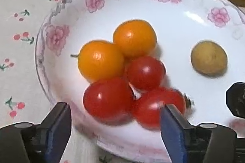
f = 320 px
**Question:** Would a ruler show the small tan fruit at (208,58) as wider than 0.02 m? True or false?
**Answer:** true

**Question:** Checking: how far is the small tan fruit at (208,58) from my camera right now? I need it in meters. A rough figure will do.
**Answer:** Depth: 0.24 m.

